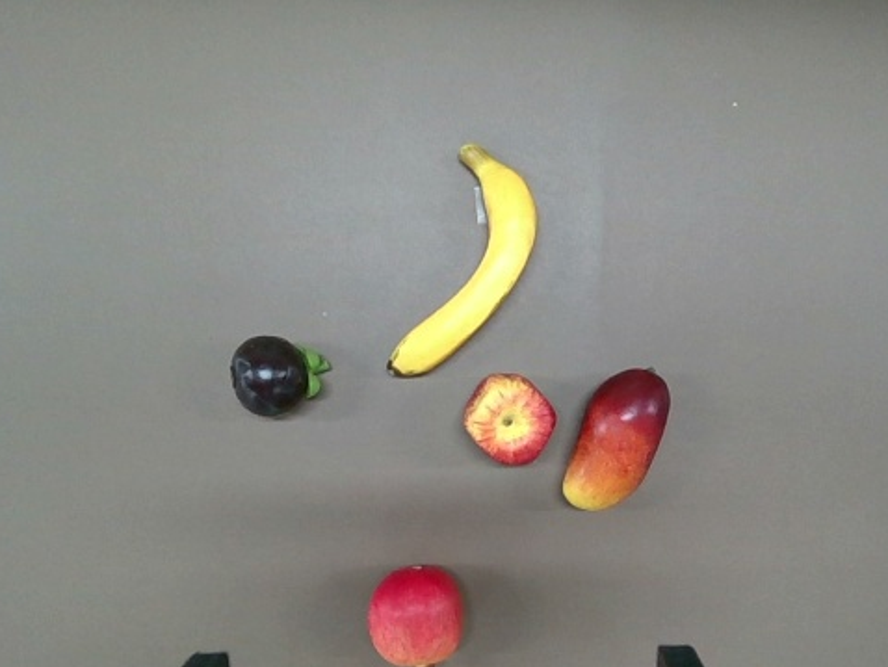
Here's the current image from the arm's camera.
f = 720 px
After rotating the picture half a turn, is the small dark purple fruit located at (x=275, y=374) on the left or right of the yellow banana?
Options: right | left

right

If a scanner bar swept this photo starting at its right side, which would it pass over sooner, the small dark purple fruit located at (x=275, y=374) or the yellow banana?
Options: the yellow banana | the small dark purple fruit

the yellow banana

